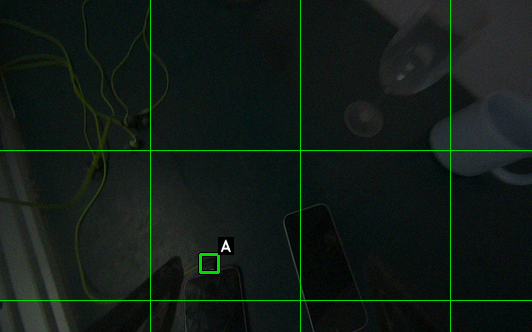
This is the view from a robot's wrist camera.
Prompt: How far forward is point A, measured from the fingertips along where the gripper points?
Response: about 0.105 m

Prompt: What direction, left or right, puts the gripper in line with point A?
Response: left

